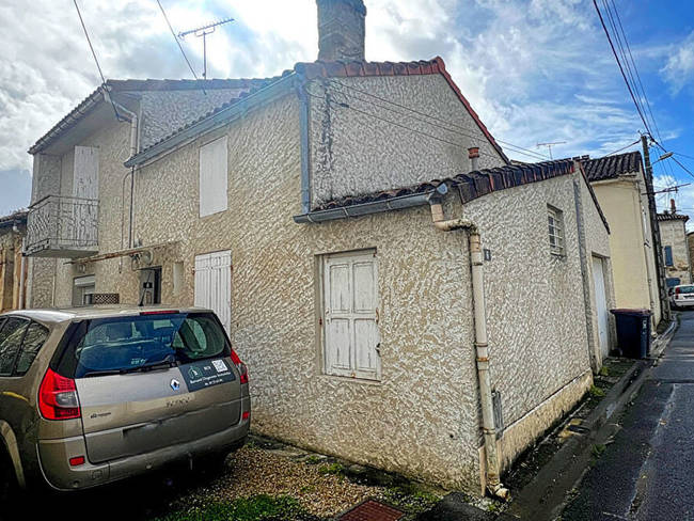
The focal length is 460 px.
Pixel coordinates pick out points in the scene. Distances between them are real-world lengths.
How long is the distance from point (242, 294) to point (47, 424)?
3.09 metres

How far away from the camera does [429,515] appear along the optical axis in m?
3.86

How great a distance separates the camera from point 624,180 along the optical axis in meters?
15.4

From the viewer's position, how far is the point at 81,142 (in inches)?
485

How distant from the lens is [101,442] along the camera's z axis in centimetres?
372

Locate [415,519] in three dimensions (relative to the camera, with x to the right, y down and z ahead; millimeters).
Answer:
(587, 2113, 3811)

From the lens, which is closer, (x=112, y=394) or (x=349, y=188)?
(x=112, y=394)

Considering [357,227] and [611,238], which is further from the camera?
[611,238]

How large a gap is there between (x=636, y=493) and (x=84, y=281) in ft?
36.8

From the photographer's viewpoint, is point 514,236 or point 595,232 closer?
point 514,236

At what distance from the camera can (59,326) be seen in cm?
401

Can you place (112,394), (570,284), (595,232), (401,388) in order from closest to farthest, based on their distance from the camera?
(112,394) < (401,388) < (570,284) < (595,232)

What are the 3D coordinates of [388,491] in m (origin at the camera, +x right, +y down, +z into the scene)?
(0.41, 2.14, 4.33)

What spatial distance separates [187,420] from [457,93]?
7557mm

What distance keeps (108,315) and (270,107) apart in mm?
3528

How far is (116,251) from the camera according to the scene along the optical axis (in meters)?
9.86

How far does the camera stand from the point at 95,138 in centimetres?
1179

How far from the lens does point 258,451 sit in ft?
18.5

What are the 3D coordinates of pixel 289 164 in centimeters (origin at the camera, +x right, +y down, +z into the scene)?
(-71, -125, 593)

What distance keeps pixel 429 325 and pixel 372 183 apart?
8.92 ft

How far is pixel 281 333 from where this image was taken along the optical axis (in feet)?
19.5

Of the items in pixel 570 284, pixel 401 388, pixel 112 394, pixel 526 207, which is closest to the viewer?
pixel 112 394

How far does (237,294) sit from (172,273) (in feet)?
6.75
